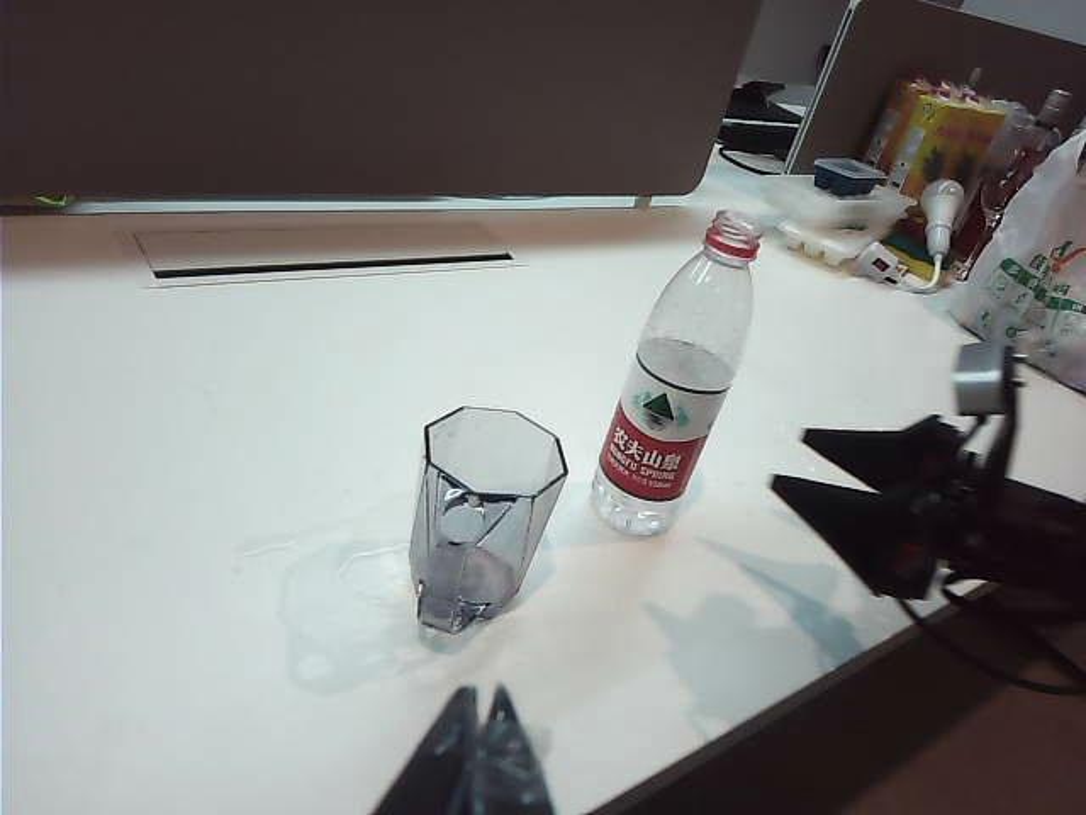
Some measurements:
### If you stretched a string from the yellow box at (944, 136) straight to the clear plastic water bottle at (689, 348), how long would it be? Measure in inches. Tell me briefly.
That's roughly 39.6 inches.

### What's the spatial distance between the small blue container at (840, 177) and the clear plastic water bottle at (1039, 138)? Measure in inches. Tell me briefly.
They're about 15.8 inches apart.

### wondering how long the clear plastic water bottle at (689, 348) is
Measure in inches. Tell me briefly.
9.0 inches.

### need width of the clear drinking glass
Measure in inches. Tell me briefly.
It's about 2.7 inches across.

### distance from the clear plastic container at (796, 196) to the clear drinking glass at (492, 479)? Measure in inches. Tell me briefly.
Roughly 33.9 inches.

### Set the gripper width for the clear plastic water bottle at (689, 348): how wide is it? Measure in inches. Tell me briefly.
Just about 2.4 inches.

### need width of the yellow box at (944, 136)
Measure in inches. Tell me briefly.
Approximately 5.6 inches.

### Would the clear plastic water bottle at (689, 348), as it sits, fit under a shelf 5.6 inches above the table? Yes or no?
No.

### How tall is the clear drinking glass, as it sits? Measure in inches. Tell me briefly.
It stands 4.1 inches high.

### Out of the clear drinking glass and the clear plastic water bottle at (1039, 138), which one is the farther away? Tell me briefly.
the clear plastic water bottle

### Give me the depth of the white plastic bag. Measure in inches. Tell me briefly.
37.9 inches, roughly.

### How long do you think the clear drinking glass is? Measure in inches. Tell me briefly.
Roughly 4.6 inches.

